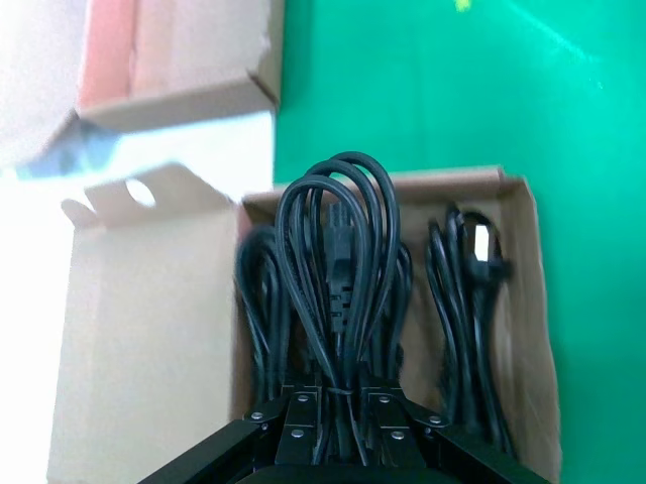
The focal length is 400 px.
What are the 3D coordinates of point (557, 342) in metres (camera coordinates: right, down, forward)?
(0.147, 0.064, 0.244)

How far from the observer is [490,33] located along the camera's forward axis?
0.946 ft

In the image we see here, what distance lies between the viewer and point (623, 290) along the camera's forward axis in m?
0.236

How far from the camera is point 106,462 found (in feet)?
1.025

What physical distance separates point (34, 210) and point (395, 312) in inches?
14.67

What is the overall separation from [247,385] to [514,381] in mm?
176

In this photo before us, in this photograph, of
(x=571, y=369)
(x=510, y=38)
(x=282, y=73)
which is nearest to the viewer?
(x=571, y=369)

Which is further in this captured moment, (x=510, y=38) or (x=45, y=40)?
(x=45, y=40)

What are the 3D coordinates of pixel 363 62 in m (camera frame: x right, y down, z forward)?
(0.035, -0.143, 0.317)

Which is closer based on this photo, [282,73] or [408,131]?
[408,131]

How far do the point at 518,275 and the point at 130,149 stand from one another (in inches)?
13.66

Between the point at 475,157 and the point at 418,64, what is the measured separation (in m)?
0.088

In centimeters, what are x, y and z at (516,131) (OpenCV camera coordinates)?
(13.5, -7.5, 27.1)

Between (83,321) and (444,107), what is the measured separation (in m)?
0.345

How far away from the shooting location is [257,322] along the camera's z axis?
270 mm

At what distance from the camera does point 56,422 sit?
336 mm

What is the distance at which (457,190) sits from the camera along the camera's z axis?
0.248 metres

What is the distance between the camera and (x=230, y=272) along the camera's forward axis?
28.1cm

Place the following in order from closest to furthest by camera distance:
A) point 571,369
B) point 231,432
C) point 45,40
point 231,432, point 571,369, point 45,40

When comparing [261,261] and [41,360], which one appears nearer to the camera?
[261,261]

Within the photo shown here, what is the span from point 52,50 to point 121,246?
0.652ft

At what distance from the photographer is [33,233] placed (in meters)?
0.390

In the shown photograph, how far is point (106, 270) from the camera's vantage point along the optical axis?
13.34 inches
